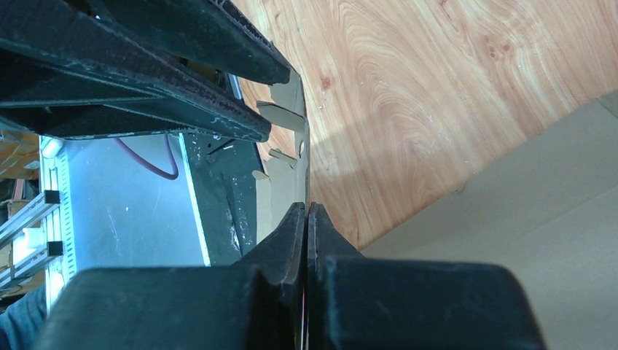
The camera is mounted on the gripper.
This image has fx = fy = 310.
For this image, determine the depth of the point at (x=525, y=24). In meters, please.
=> About 0.268m.
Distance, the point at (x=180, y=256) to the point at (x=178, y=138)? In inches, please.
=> My estimate is 6.9in.
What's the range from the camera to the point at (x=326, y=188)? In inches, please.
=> About 13.7in from the camera.
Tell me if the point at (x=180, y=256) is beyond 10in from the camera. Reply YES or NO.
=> YES
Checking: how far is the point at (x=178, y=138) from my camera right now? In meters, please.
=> It's roughly 0.480m from the lens.
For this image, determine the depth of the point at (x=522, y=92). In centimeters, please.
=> That's 26.3cm.
